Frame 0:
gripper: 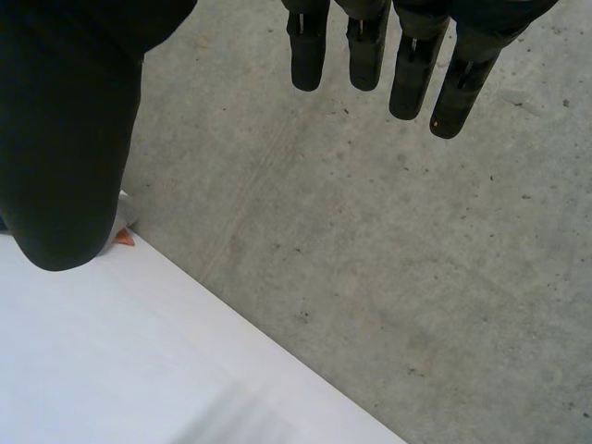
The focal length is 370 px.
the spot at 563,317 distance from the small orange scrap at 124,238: 770 mm
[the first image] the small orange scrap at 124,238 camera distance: 711 mm
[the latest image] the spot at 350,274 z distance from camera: 645 mm
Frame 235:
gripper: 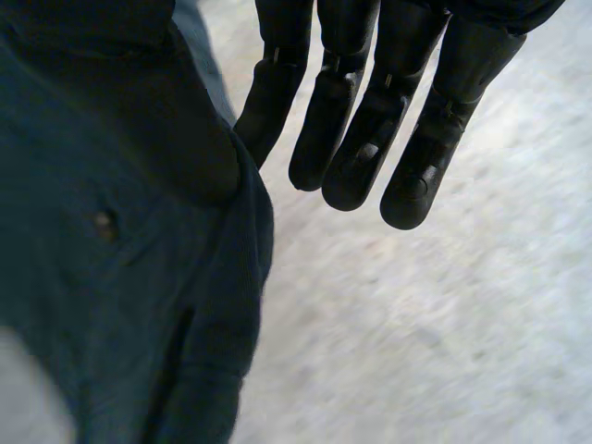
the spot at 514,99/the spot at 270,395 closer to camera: The spot at 270,395
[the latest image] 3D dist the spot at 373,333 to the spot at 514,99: 546 mm
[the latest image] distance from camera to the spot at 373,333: 552 mm
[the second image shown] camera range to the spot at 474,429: 493 mm
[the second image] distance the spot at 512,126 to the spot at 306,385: 599 mm
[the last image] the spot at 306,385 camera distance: 528 mm
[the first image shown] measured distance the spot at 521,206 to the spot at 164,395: 574 mm
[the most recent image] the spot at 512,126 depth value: 690 mm
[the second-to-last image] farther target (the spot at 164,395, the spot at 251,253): The spot at 251,253
